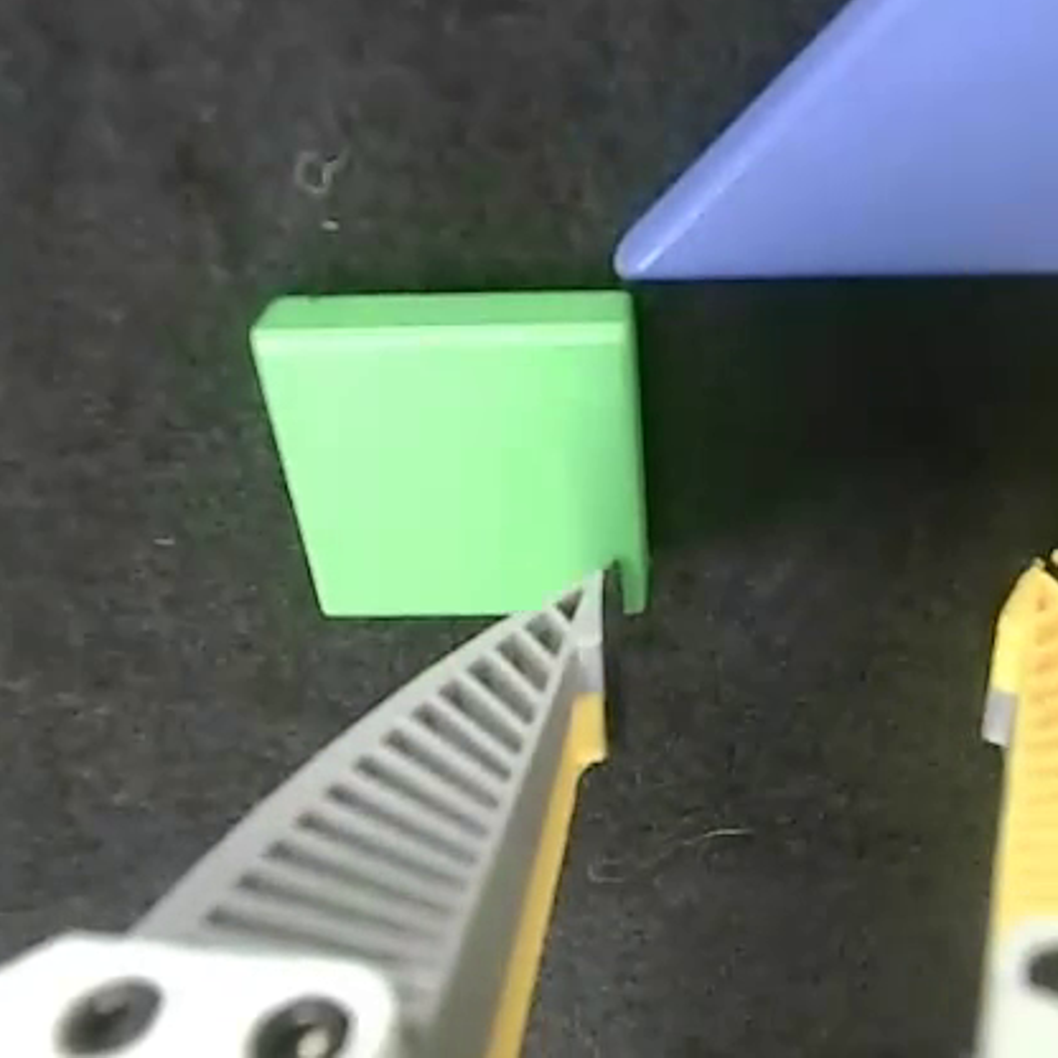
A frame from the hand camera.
estimated width of the green square block:
35 millimetres
